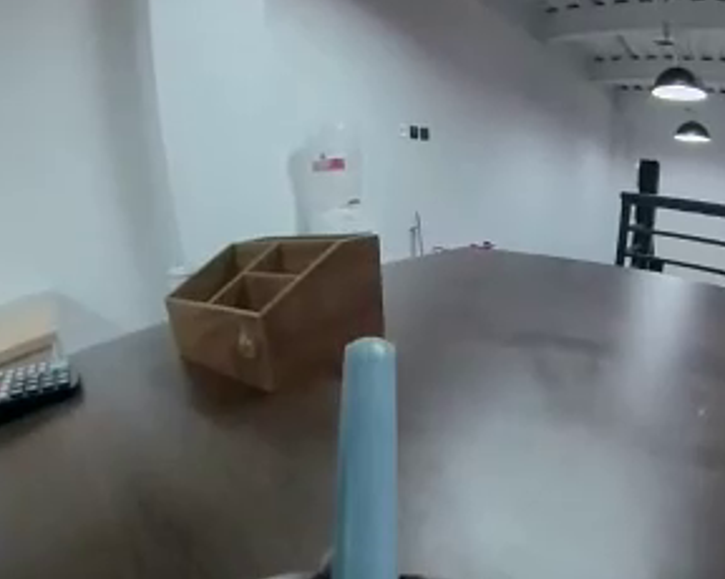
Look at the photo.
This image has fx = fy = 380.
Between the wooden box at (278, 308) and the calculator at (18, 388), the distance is 30.2 centimetres.
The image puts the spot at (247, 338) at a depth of 31.1 centimetres.
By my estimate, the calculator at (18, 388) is 31.3 centimetres from the camera.
